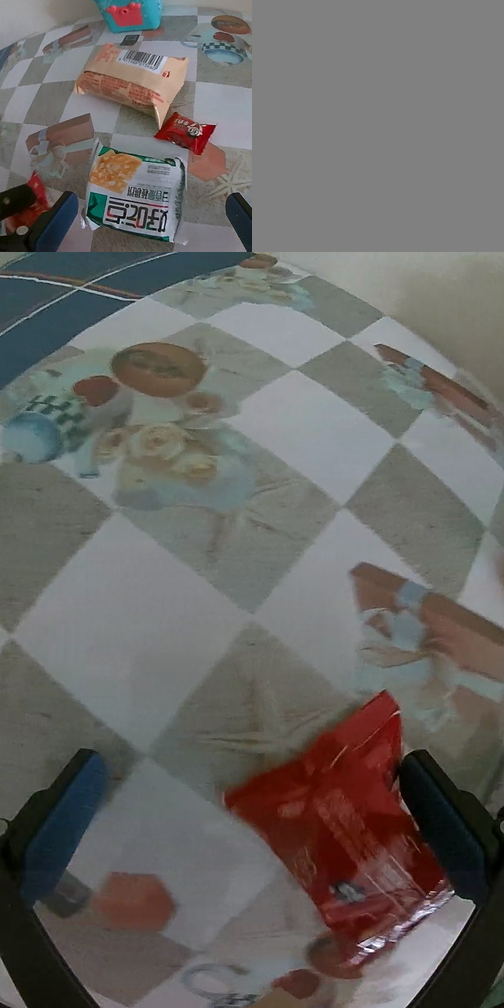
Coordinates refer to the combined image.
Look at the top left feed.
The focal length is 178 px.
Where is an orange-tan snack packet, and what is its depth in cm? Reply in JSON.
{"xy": [133, 81], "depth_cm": 12.7}
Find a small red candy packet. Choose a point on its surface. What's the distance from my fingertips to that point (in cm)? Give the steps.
Where the fingertips would meet: pixel (152, 189), depth ≈ 12.9 cm
Small red candy packet: pixel (184, 132), depth ≈ 12.4 cm
Forward = object depth - fingertip depth = 12.4 - 12.9 = -0.5 cm
Right of the fingertips ≈ 2.3 cm
Down from the fingertips ≈ -4.2 cm
Distance = sqrt(forward^2 + right^2 + down^2) = sqrt((-0.5)^2 + 2.3^2 + (-4.2)^2) = 4.8 cm
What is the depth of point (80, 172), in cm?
14.7
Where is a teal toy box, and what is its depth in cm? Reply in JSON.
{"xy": [128, 3], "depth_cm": 15.4}
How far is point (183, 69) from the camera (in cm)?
13.6
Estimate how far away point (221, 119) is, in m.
0.140
